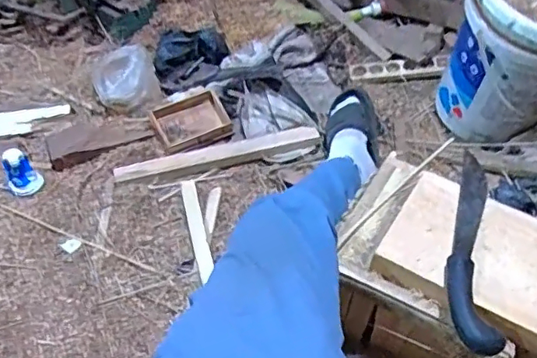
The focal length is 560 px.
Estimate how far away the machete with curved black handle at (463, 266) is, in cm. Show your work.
Edges: (467, 150), (490, 356)
Real size ≈ 28.9 cm
Apparent size = √((490 - 467)² + (356 - 150)²) = 207 px
Distance from the camera = focal length × real size / apparent size = 560 × 28.9 / 207 = 78.2 cm
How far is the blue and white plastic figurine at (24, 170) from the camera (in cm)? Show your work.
Edges: (3, 152), (35, 194)
Real size ≈ 10.8 cm
Apparent size = √((35 - 3)² + (194 - 152)²) = 53 px
Distance from the camera = focal length × real size / apparent size = 560 × 10.8 / 53 = 114.1 cm
